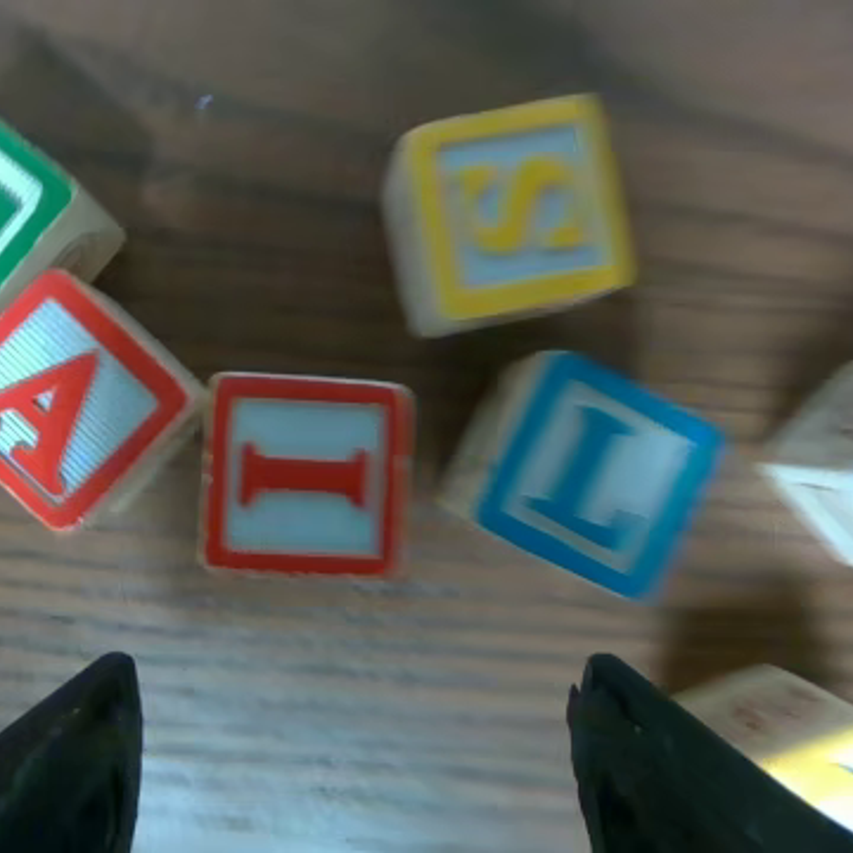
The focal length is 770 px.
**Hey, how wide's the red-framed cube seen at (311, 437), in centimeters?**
3.0 cm

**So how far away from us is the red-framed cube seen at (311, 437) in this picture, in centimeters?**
11.4 cm

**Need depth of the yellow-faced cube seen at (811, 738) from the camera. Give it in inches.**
4.8 in

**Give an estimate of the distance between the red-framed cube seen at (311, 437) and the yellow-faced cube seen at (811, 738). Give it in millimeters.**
93 mm

